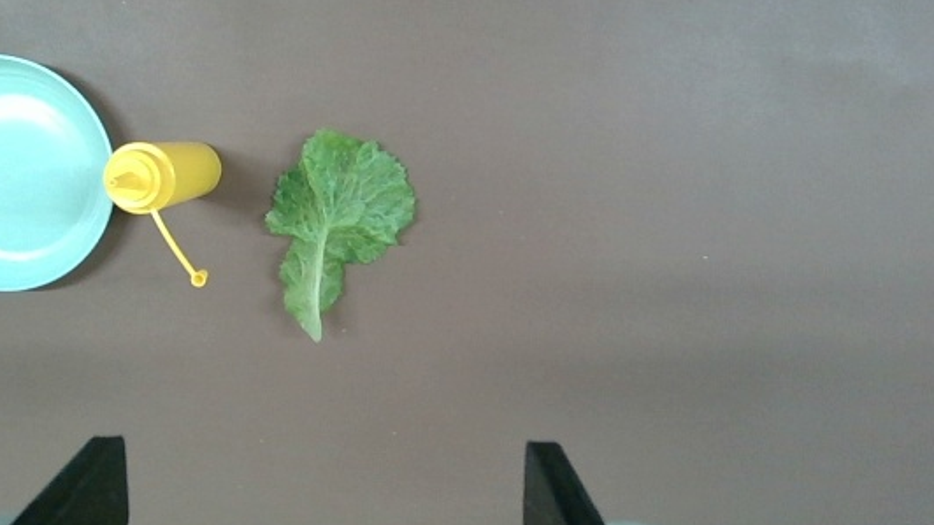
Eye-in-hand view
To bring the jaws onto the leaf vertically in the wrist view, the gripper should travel 2.1 cm up.
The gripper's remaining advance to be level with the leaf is 41.3 cm.
